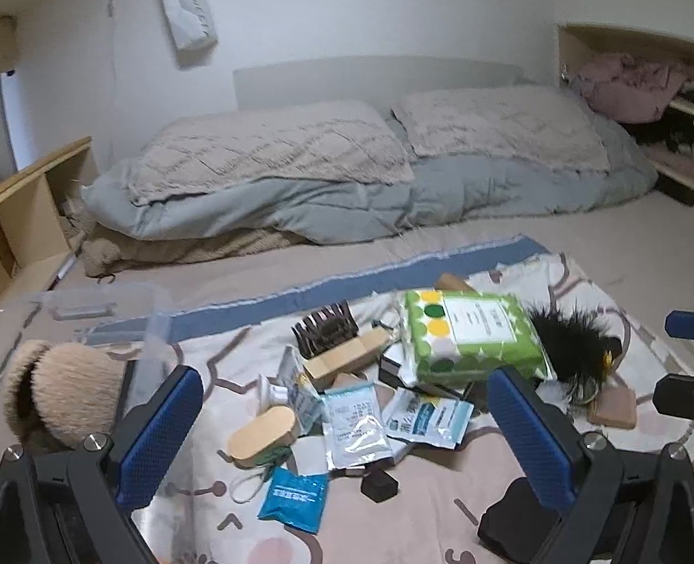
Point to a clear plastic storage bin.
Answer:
[84, 313]

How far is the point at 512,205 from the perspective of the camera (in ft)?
2.607

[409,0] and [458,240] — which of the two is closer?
[458,240]

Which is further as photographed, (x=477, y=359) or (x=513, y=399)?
(x=477, y=359)

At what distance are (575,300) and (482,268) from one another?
18.7 centimetres

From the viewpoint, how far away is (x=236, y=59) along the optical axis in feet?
2.913

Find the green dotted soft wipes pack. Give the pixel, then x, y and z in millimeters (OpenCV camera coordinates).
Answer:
[472, 341], at (131, 63, 337)

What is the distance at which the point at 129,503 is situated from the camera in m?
0.057

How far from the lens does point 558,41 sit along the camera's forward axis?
102.2 centimetres

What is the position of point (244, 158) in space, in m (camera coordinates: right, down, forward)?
(-0.235, -0.282, 0.719)

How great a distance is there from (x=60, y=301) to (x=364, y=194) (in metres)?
0.624

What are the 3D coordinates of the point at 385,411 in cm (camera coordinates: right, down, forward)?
(4.4, 14.8, 36.7)

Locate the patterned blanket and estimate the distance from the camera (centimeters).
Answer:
[372, 547], 24.9 centimeters

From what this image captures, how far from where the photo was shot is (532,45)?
1.040 metres

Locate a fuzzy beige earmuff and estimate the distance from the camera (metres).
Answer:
(62, 394), 0.205 metres

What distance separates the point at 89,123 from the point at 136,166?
1.626 ft

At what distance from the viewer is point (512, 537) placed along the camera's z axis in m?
0.215

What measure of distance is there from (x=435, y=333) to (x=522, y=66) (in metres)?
1.386

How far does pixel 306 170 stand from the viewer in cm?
72.1

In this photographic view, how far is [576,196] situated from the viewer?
789mm
